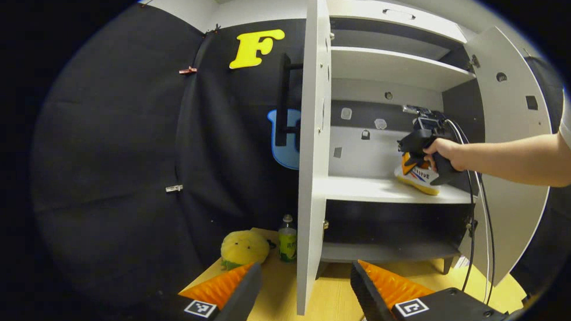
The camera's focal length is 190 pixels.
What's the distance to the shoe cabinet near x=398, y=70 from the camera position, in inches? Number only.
19.1
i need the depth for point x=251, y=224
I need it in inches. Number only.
33.9
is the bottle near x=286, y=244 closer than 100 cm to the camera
yes
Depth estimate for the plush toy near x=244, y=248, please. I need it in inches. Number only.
21.7
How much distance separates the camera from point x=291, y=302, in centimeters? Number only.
37.1
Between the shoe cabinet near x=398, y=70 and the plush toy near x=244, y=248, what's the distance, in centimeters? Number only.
87.0
